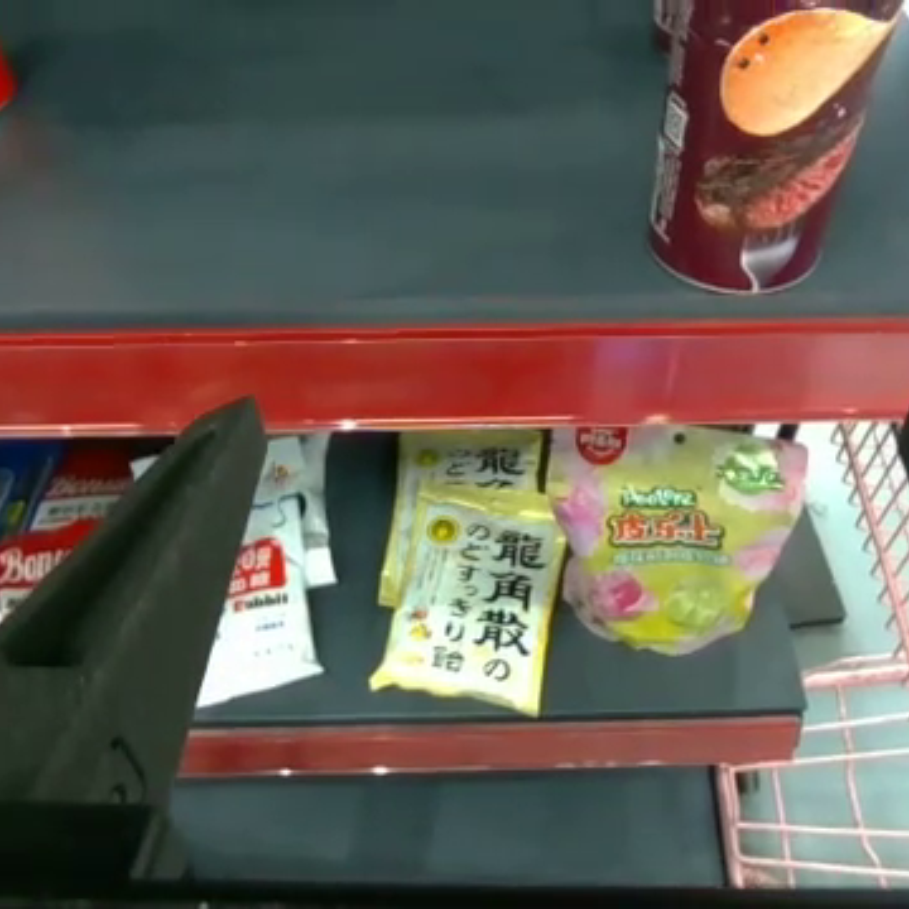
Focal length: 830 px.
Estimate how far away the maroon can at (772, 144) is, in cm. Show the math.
Physical size ~ 6.3 cm
Edge pixels: (656, 142), (853, 147)
Size in the image = sqrt((853 - 656)**2 + (147 - 142)**2) = 197 px
Depth = focal length * physical size / size in the image = 830 * 6.3 / 197 = 26.5 cm
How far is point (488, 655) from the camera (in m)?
0.647
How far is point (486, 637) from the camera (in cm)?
65.4
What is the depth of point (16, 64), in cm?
44.2
